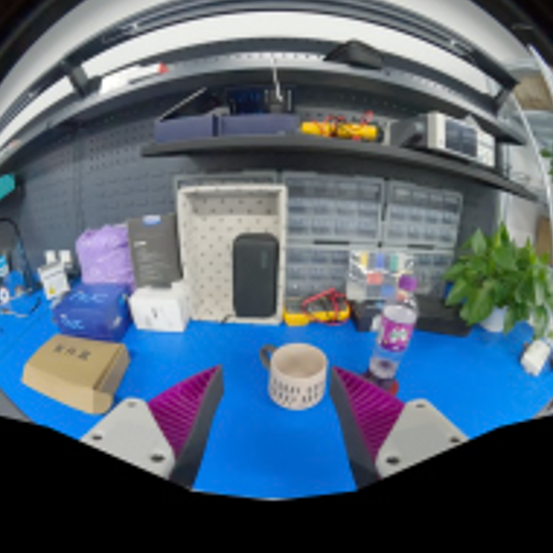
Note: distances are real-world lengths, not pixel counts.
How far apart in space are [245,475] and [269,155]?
80.9 cm

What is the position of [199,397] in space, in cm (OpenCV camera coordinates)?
(-4.0, 6.3, 11.7)

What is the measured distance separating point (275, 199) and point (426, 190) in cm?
43.4

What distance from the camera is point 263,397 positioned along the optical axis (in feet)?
1.421

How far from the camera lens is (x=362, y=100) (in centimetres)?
63.8

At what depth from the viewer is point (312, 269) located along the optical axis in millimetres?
707

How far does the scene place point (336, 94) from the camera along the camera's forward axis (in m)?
0.637

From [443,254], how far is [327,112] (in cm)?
58.0

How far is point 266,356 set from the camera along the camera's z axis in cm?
49.0

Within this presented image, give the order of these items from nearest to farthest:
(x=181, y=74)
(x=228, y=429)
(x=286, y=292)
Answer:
(x=228, y=429), (x=181, y=74), (x=286, y=292)

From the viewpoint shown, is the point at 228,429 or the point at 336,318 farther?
the point at 336,318

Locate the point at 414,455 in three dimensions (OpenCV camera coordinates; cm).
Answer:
(4.7, 6.1, 5.9)

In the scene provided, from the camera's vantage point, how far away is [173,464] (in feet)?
0.202

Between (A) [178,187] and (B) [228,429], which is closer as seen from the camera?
(B) [228,429]

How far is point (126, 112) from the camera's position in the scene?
0.656m

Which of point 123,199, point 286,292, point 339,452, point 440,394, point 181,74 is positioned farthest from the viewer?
point 123,199

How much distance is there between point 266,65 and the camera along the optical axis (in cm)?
45.8

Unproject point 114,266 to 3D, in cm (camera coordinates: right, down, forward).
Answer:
(-46.4, -2.7, 62.6)

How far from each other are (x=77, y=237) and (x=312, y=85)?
110.0 centimetres

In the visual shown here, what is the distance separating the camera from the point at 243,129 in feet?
1.749

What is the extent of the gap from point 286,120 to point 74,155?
90.5 cm

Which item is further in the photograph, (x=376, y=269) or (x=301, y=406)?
(x=376, y=269)

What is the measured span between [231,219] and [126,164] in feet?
1.676
